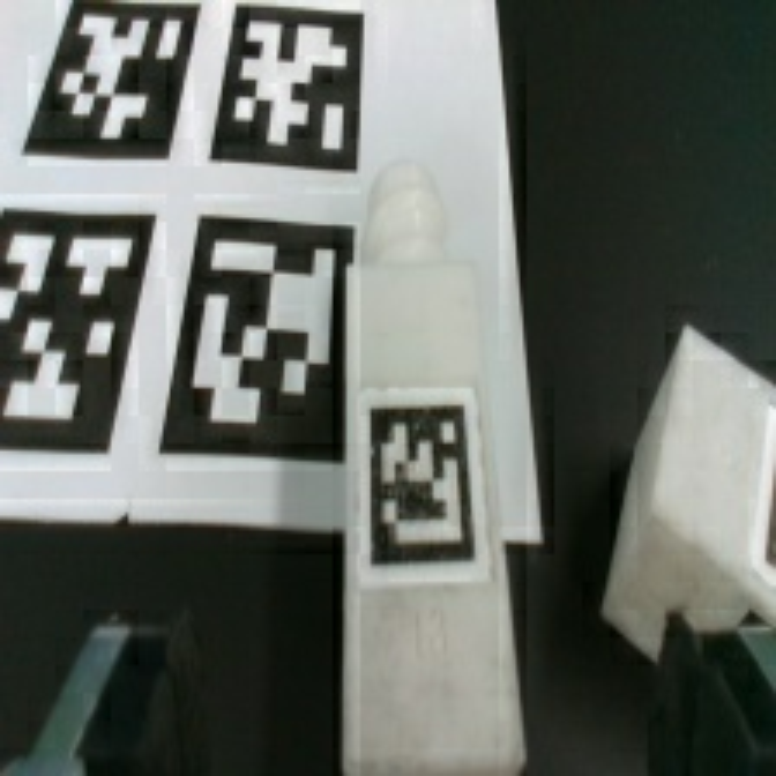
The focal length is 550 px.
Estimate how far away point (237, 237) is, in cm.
16.7
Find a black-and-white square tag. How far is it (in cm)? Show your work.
Position in the image: (292, 84)
Opposite edges: (225, 81), (357, 93)
Apparent size = √((357 - 225)² + (93 - 81)²) = 133 px
Real size ≈ 4.6 cm
Distance = focal length · real size / apparent size = 550 · 4.6 / 133 = 19.0 cm
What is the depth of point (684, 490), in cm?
10.7
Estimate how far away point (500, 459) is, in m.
0.143
